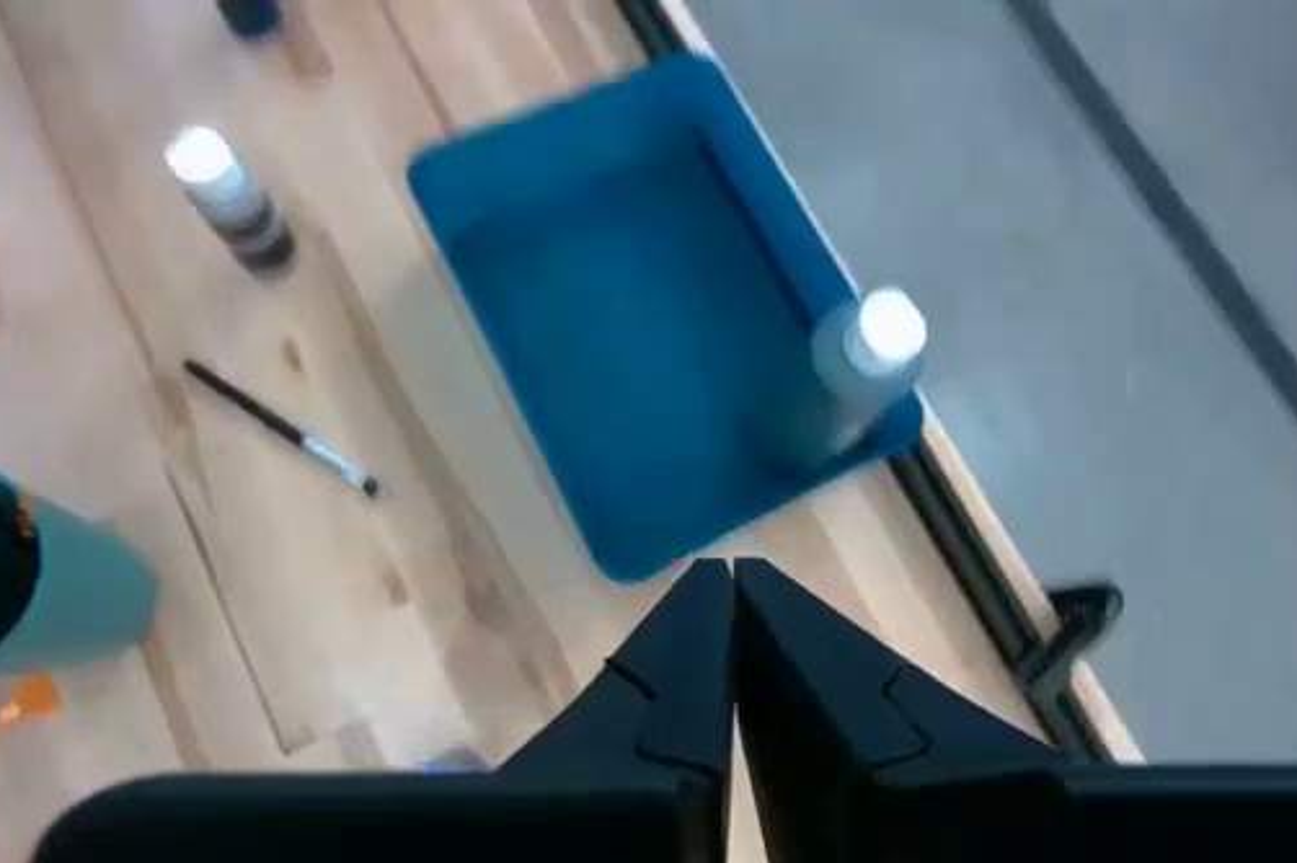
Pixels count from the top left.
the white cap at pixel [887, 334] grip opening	33 millimetres
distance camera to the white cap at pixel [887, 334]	330 millimetres
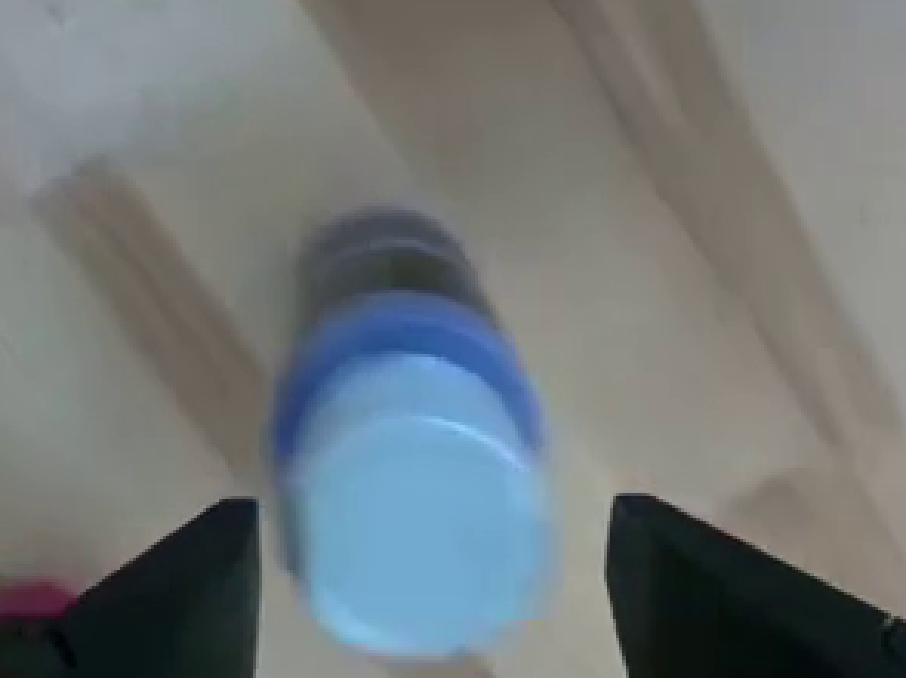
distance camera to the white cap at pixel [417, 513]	103 millimetres
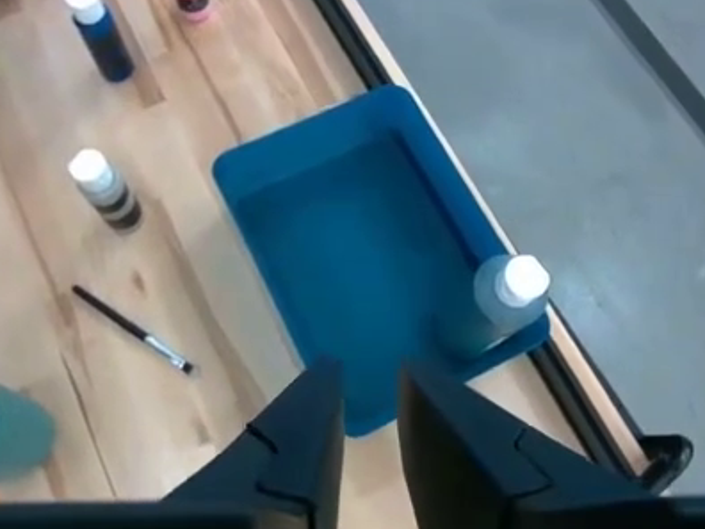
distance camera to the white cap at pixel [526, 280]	348 millimetres
